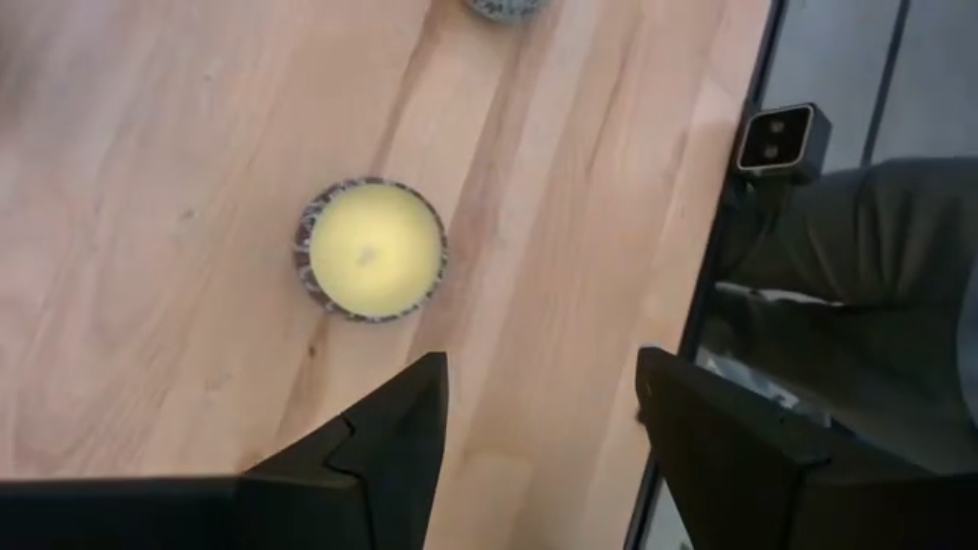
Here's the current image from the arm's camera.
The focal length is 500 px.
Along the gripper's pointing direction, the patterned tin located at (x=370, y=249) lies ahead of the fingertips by 10 centimeters.
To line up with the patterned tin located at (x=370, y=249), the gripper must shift left.
